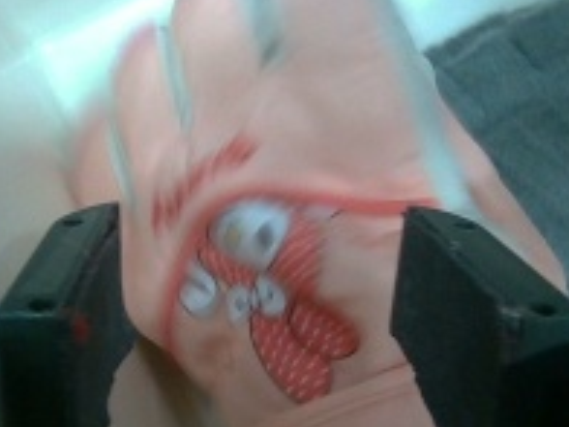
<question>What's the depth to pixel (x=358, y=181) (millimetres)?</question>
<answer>It's 131 millimetres away.</answer>
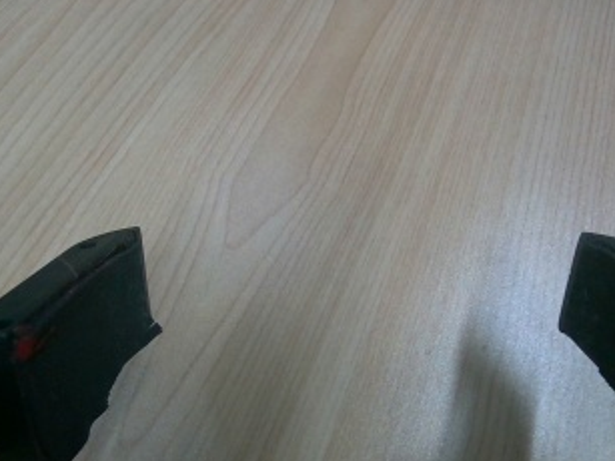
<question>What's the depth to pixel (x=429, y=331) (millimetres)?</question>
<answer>It's 118 millimetres away.</answer>
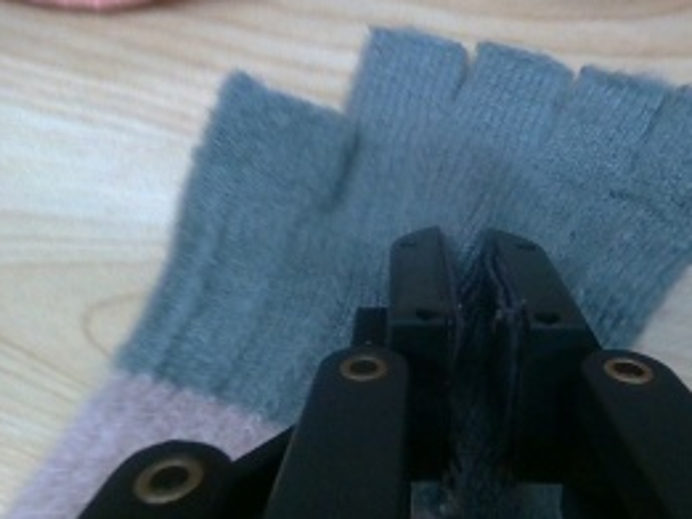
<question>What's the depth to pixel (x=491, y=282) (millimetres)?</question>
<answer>It's 86 millimetres away.</answer>
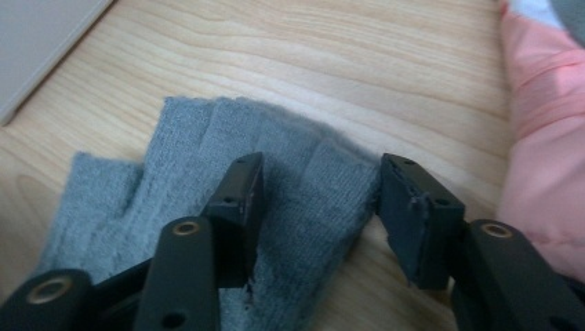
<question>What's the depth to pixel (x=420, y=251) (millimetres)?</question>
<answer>It's 68 millimetres away.</answer>
